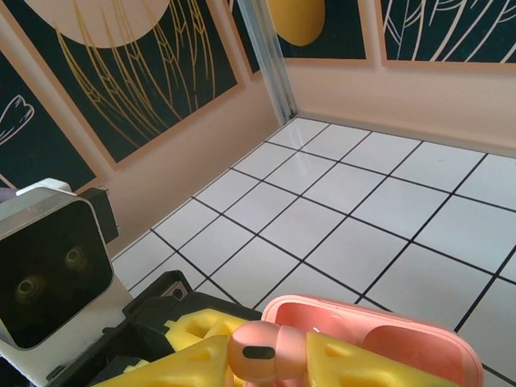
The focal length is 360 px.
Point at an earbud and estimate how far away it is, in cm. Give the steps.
Position in the image: (266, 352)
Edges: (229, 342), (294, 377)
Apparent span = √((294 − 229)² + (377 − 342)²) = 74 px
True span ≈ 1.7 cm
Distance = focal length × true span / apparent span = 360 × 1.7 / 74 = 8.3 cm
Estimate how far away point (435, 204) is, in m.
0.482
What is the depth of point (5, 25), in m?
0.508
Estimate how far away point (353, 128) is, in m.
0.689
